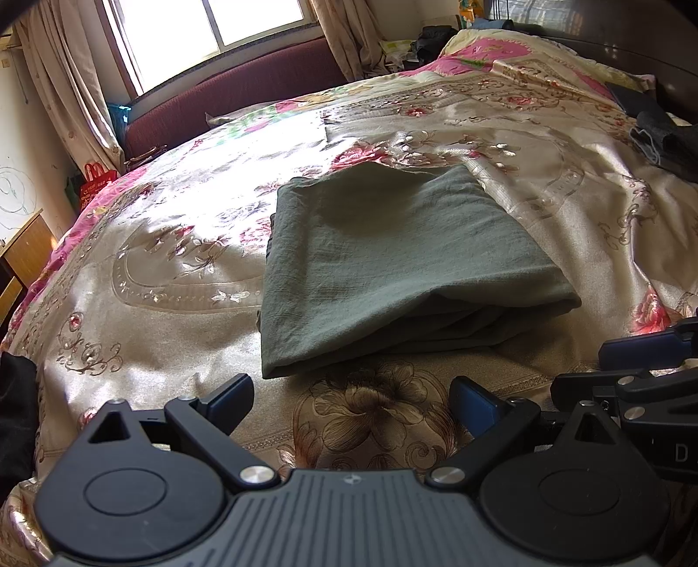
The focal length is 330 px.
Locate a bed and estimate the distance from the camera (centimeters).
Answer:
[144,279], 34.4 centimeters

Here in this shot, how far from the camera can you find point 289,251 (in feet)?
0.723

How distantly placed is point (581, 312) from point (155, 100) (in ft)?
8.413

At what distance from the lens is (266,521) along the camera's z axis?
0.046 m

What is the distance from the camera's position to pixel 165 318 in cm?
28.4

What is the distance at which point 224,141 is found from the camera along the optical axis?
841mm

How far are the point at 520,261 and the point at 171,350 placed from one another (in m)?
0.280

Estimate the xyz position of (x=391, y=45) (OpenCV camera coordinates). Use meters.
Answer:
(0.260, -1.735, 1.667)

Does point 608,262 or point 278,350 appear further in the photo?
point 608,262

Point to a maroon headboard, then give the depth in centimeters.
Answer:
[244, 91], 171.4 centimeters

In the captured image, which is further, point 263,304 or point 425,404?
point 263,304

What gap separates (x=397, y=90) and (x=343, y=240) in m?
0.750

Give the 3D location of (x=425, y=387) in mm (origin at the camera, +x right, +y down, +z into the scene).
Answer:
(36, 41, 155)

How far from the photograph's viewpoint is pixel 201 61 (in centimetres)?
166.7

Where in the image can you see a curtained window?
(217, 26)

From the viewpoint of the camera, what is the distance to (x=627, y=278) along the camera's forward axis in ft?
0.621

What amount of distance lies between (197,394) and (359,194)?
211 millimetres

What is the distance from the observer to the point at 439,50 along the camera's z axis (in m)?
1.205

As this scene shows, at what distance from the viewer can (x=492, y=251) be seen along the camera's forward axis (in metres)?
0.193

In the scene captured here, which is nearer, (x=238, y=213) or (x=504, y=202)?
(x=504, y=202)
